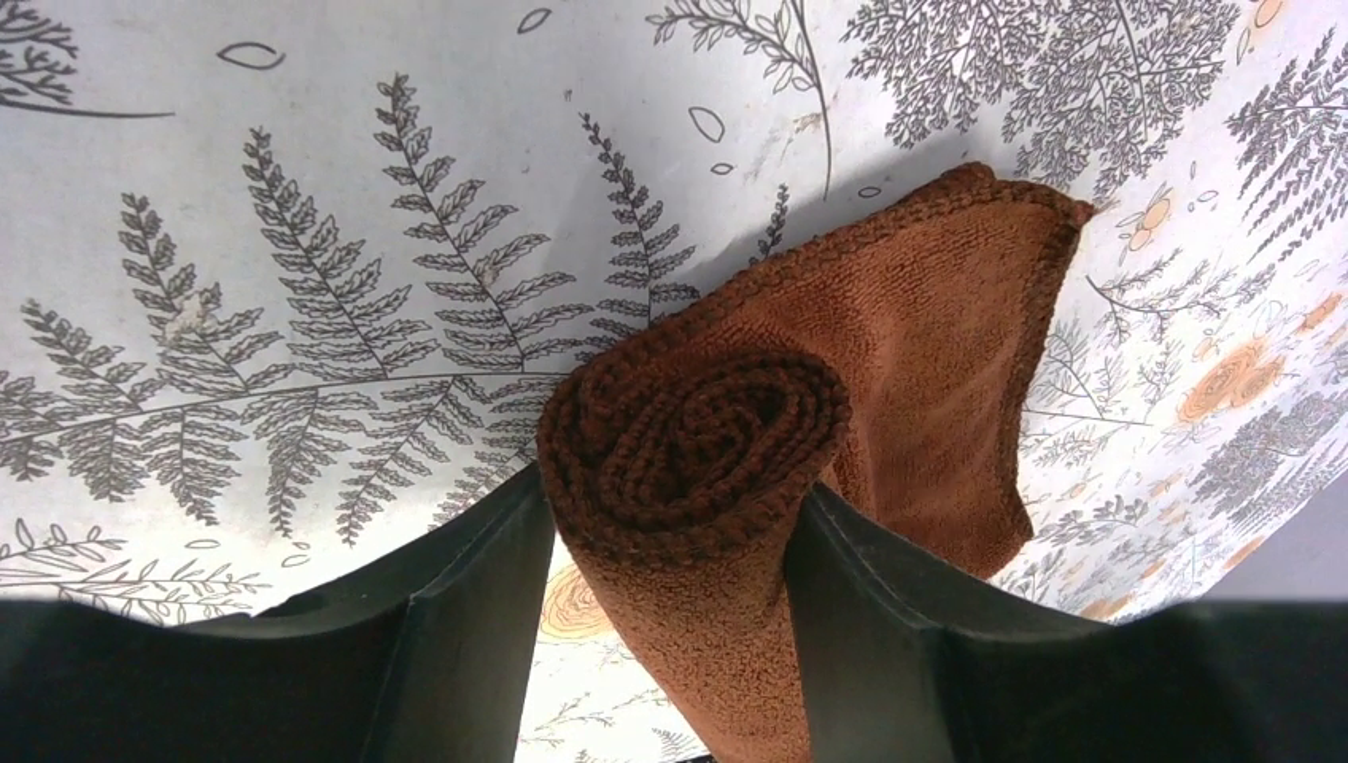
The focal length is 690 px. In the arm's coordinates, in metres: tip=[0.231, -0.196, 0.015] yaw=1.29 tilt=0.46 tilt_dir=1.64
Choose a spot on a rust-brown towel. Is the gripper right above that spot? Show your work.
Rust-brown towel: pixel (770, 414)
Where the gripper would land: (665, 478)
Gap right in the image ≈ 0.019 m
Gap up in the image ≈ 0.019 m
Image right, in the arm's axes = (cos(yaw), sin(yaw)) = (cos(1.29), sin(1.29)) = (0.277, 0.961)
Image up, in the arm's axes = (-sin(yaw), cos(yaw)) = (-0.961, 0.277)
Move = gap right × image right + gap up × image up = 0.019 × (0.277, 0.961) + 0.019 × (-0.961, 0.277) = (-0.013, 0.024) m
New position = tip + move = (0.231, -0.196) + (-0.013, 0.024) = (0.218, -0.172) m
Length of the move = √((-0.013)² + 0.024²) = 0.027 m
Lined up (within 0.02 m)? 0.027 ≥ 0.02, so no
